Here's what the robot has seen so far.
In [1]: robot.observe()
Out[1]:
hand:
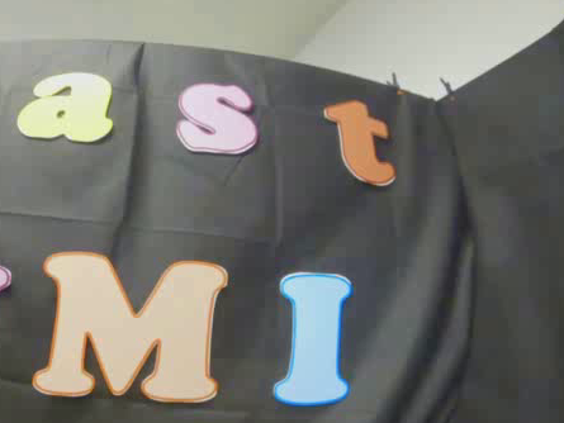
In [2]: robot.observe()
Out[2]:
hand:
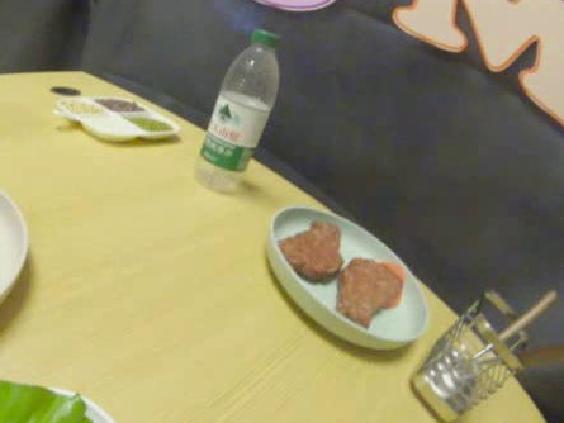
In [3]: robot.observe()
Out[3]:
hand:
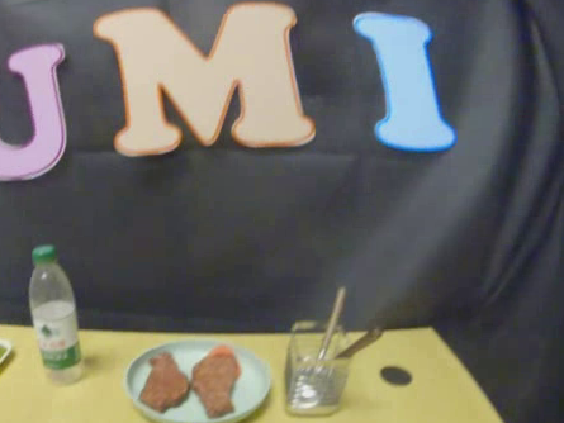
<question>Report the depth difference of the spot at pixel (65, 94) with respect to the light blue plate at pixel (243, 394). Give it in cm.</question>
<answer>Approximately 13.1 cm.</answer>
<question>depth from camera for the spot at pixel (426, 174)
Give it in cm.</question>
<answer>Close to 75.8 cm.</answer>
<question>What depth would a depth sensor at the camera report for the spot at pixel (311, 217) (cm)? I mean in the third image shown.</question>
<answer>It's about 75.1 cm away.</answer>
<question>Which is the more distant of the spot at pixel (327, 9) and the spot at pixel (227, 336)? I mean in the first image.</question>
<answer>It's the spot at pixel (327, 9).</answer>
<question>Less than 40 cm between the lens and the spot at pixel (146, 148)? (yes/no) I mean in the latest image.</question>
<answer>no</answer>
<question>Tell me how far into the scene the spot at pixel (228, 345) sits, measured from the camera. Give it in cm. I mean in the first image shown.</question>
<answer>Depth: 74.7 cm.</answer>
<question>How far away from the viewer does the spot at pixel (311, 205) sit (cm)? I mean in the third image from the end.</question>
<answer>Somewhere near 94.4 cm.</answer>
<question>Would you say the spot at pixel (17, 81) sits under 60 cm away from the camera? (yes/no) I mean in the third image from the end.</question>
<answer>no</answer>
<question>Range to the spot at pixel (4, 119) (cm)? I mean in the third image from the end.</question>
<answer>Depth: 81.2 cm.</answer>
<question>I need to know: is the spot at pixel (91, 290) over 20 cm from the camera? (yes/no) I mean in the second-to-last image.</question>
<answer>yes</answer>
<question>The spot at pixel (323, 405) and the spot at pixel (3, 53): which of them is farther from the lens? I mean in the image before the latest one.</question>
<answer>The spot at pixel (3, 53).</answer>
